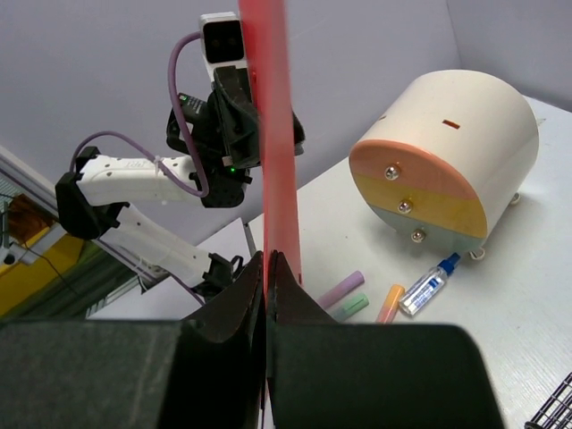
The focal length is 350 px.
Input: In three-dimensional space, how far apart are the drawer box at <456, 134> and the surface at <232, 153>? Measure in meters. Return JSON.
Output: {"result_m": 0.293}
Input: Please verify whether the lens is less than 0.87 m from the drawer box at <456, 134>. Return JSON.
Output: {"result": true}
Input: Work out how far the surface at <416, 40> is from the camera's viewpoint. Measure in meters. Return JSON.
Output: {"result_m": 0.858}
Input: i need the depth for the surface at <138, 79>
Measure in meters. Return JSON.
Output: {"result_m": 0.717}
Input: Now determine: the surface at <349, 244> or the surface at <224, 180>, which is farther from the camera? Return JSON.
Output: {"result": "surface at <349, 244>"}
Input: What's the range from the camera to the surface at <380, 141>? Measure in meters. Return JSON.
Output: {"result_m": 0.488}
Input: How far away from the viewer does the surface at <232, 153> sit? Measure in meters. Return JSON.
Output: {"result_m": 0.351}
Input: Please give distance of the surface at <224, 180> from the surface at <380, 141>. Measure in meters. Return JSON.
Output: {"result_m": 0.222}
